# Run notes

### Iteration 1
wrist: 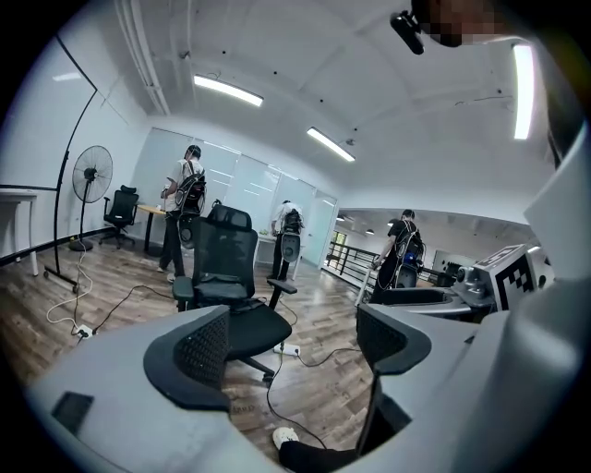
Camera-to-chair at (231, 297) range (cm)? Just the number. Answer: 74
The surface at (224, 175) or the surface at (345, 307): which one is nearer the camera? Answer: surface at (345, 307)

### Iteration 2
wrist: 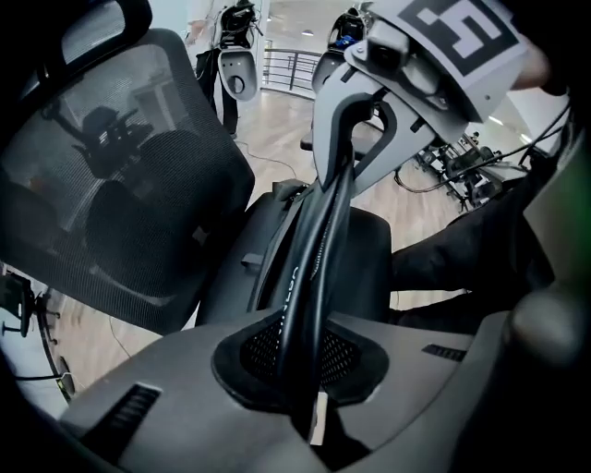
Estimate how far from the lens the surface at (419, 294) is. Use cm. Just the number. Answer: 83
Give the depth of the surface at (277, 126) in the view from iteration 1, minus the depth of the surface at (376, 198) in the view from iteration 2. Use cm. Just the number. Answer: 196

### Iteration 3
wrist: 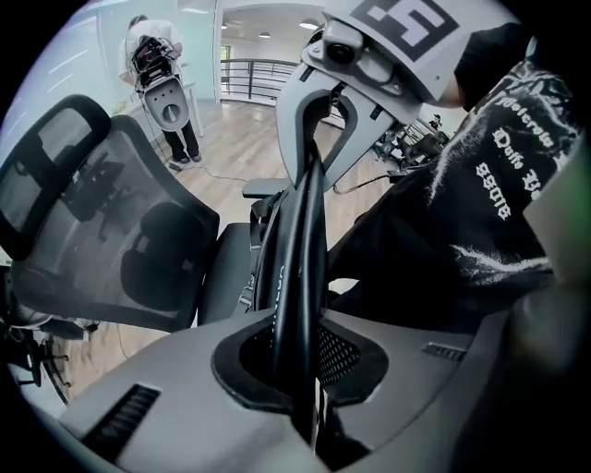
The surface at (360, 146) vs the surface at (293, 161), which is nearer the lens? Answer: surface at (360, 146)
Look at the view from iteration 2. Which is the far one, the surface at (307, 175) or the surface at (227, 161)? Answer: surface at (307, 175)
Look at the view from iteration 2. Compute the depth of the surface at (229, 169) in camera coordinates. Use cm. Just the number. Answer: 32
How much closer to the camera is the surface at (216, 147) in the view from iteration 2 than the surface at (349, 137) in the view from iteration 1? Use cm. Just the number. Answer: 273
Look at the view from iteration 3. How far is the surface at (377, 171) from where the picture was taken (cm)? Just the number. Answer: 182
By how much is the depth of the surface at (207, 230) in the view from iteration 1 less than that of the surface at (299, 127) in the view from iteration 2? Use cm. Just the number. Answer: 64
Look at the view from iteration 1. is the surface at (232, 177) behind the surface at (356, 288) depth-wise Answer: No
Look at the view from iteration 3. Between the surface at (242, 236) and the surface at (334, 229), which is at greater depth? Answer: surface at (334, 229)
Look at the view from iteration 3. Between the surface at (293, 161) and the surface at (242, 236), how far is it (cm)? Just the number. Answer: 51
